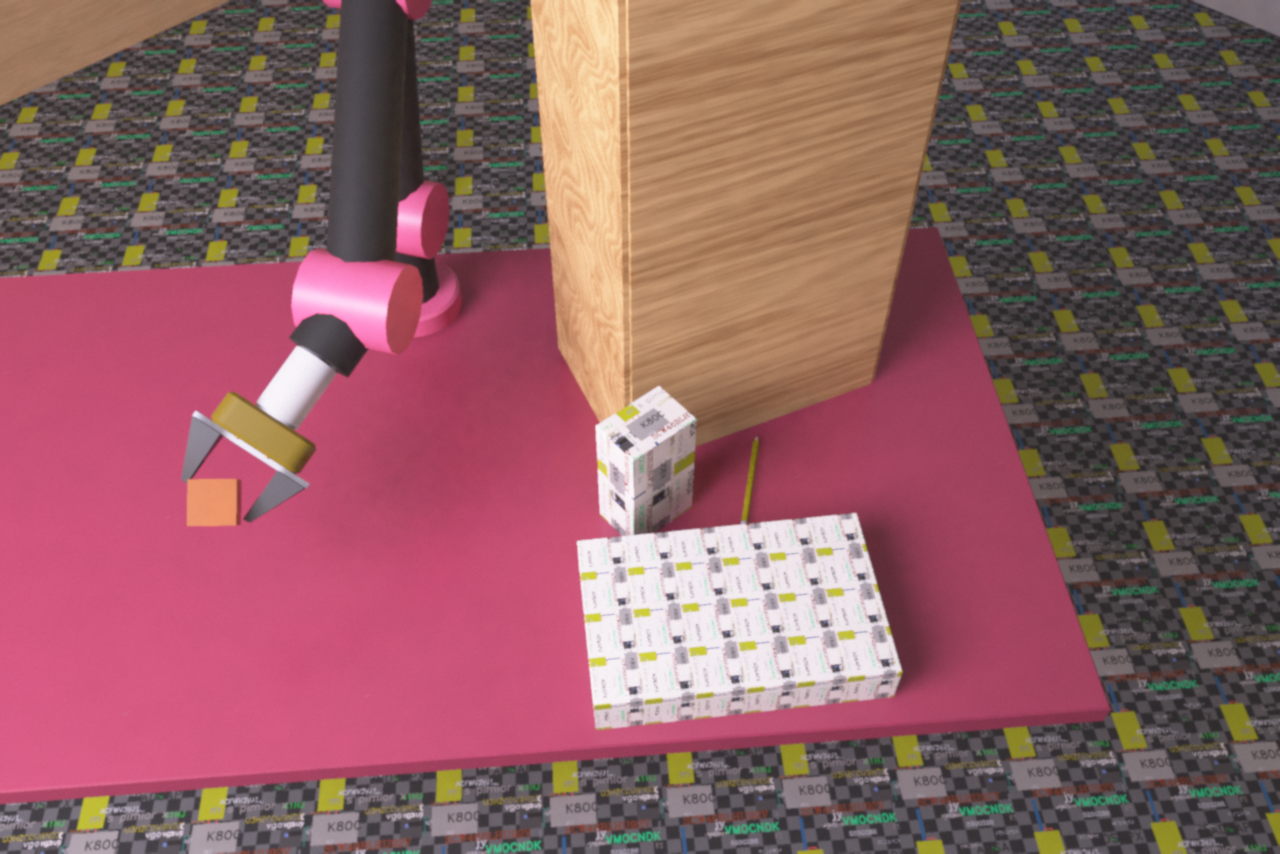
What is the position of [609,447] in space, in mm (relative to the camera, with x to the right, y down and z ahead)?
(-32, 21, 1223)

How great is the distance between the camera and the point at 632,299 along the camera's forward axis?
1172 millimetres

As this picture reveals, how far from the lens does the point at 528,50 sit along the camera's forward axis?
3436 millimetres

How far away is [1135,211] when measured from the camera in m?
2.980

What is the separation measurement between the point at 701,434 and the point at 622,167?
0.433m

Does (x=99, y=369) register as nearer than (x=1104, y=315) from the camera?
Yes

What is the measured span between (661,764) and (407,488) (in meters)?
0.911

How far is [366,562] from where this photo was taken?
1305 mm

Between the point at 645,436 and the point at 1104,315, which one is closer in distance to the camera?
the point at 645,436

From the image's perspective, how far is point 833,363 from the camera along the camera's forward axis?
1.404 metres

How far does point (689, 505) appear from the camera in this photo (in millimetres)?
1344

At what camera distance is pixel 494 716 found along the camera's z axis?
46.79 inches

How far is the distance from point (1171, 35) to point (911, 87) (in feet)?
9.281

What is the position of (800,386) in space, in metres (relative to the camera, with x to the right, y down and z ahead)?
(0.193, -0.049, 1.410)

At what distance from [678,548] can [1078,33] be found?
9.442ft

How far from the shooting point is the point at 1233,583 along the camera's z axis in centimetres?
228.4

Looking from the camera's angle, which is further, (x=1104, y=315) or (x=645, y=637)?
(x=1104, y=315)

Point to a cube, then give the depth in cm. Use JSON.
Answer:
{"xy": [214, 502], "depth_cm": 112.6}
